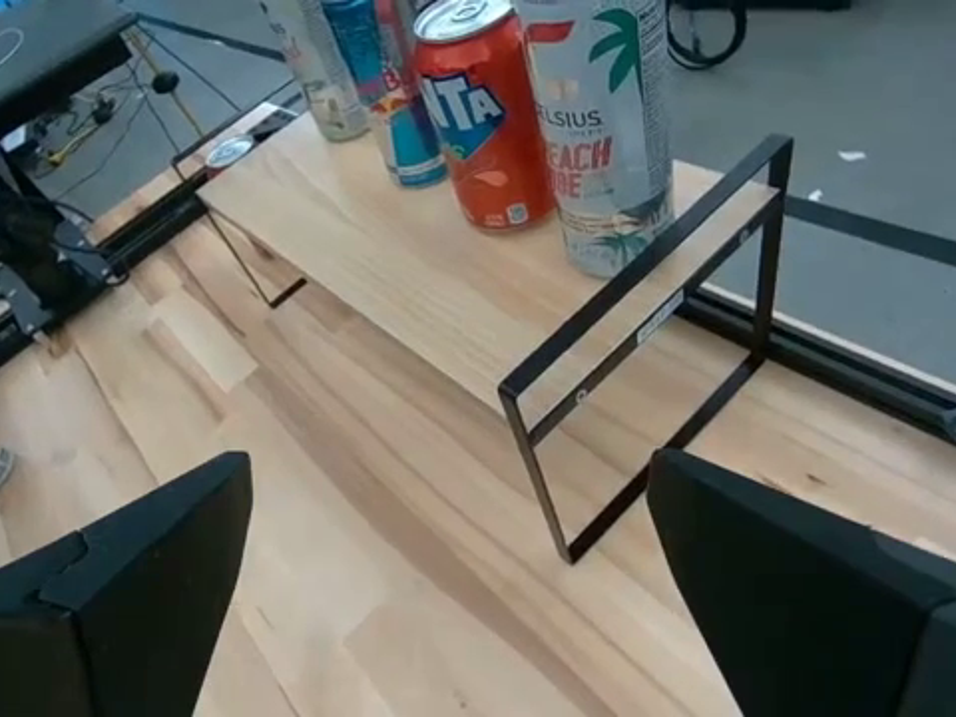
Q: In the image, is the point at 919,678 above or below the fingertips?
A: below
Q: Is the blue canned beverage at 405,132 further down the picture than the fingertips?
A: no
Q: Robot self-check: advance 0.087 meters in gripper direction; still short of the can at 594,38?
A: yes
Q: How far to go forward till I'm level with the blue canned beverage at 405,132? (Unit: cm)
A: 34.8 centimeters
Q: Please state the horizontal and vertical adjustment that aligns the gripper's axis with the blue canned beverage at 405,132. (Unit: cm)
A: 0.6 centimeters to the left, 4.8 centimeters up
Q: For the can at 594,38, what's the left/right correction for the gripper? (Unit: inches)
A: 2.5 inches to the right
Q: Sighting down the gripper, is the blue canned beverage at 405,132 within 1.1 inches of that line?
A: no
